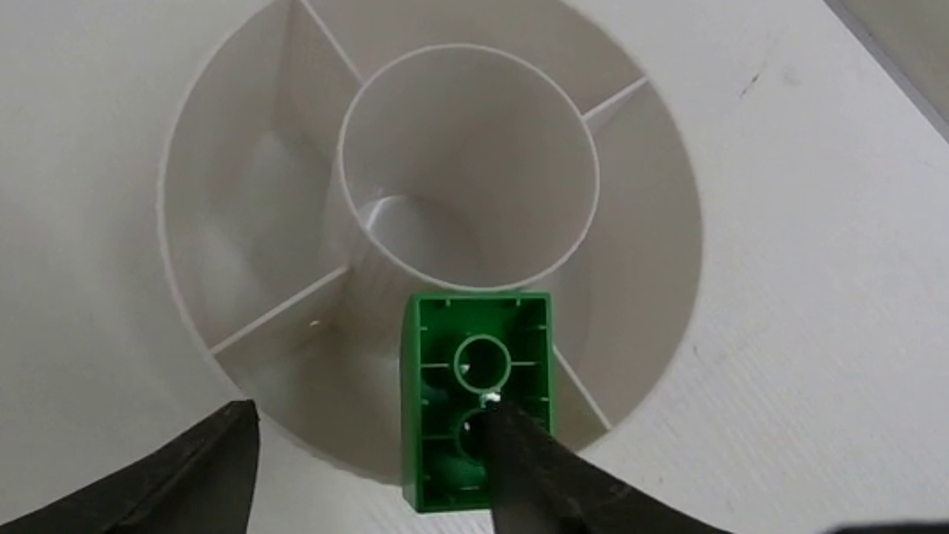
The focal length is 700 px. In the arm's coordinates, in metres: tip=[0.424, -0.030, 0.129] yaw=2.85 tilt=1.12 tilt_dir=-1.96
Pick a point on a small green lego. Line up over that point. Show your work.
Small green lego: pixel (472, 348)
Spot straight below the gripper: (323, 449)
Offset right in the picture: about 0.023 m
Offset up in the picture: about 0.014 m
Picture right, in the arm's axes = (cos(yaw), sin(yaw)) = (cos(2.85), sin(2.85)) = (-0.958, 0.287)
Picture up, in the arm's axes = (-sin(yaw), cos(yaw)) = (-0.287, -0.958)
Move = offset right * picture right + offset up * picture up = 0.023 * (-0.958, 0.287) + 0.014 * (-0.287, -0.958) = (-0.026, -0.007) m
Goal = tip + move = (0.424, -0.030) + (-0.026, -0.007) = (0.398, -0.037) m
Length of the move = sqrt((-0.026)^2 + (-0.007)^2) = 0.027 m
Lined up to begin with (within 0.02 m)? 0.027 >= 0.02, so no
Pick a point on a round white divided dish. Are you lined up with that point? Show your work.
Round white divided dish: pixel (410, 126)
Spot straight below the gripper: (323, 449)
Offset right in the picture: about 0.019 m
Offset up in the picture: about 0.092 m
Picture right, in the arm's axes = (cos(yaw), sin(yaw)) = (cos(2.85), sin(2.85)) = (-0.958, 0.287)
Picture up, in the arm's axes = (-sin(yaw), cos(yaw)) = (-0.287, -0.958)
Move = offset right * picture right + offset up * picture up = 0.019 * (-0.958, 0.287) + 0.092 * (-0.287, -0.958) = (-0.045, -0.083) m
Goal = tip + move = (0.424, -0.030) + (-0.045, -0.083) = (0.379, -0.113) m
Length of the move = sqrt((-0.045)^2 + (-0.083)^2) = 0.094 m
Lined up (within 0.02 m)? 0.094 >= 0.02, so no
